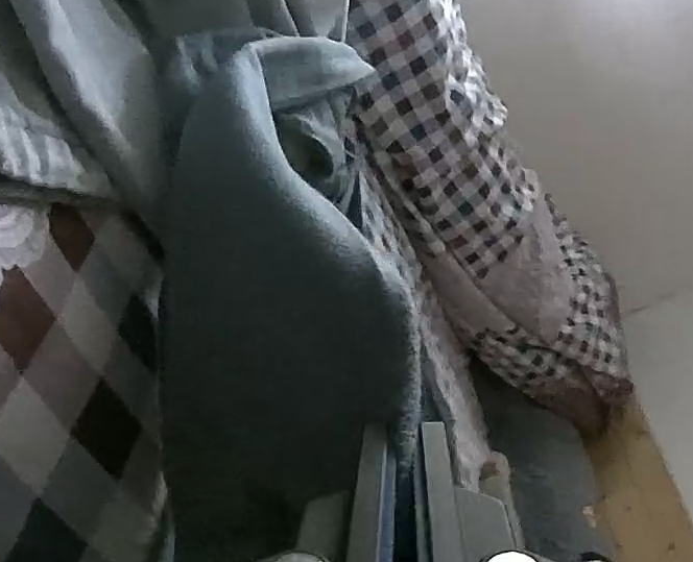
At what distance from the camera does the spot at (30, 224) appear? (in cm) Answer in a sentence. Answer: In camera coordinates, the spot at (30, 224) has a depth of 18.7 cm.
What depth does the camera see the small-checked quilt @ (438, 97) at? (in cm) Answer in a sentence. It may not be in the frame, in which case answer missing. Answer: The camera sees the small-checked quilt @ (438, 97) at a depth of 96.4 cm.
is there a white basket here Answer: no
